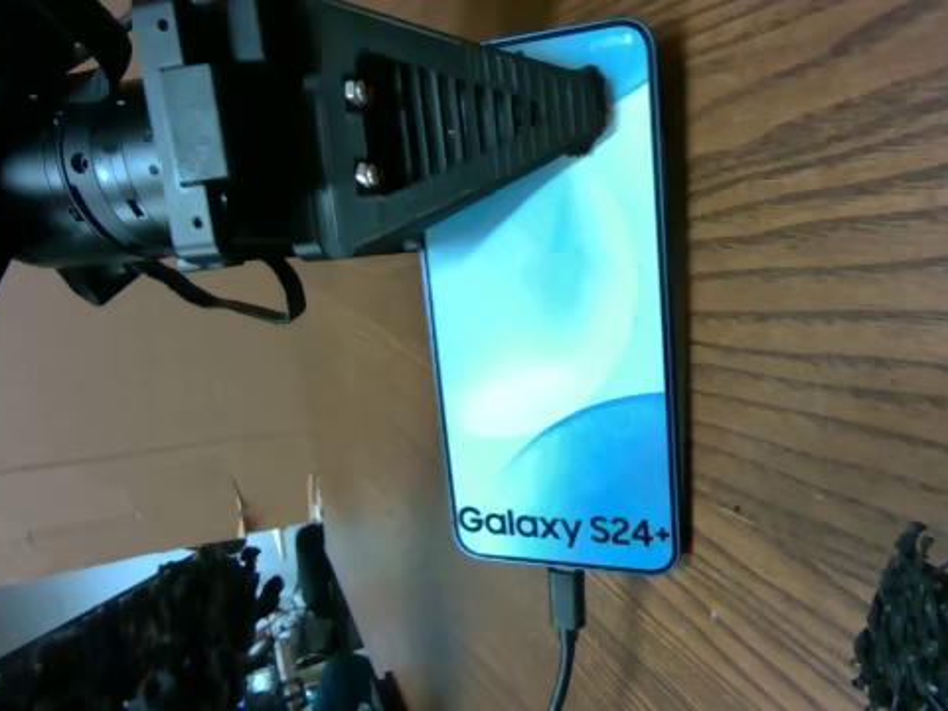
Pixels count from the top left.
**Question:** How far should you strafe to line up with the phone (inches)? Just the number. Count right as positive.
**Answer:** -0.3

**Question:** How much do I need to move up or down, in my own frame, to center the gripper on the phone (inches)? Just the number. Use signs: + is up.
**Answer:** +0.7

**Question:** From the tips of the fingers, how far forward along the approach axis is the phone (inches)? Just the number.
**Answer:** 4.3

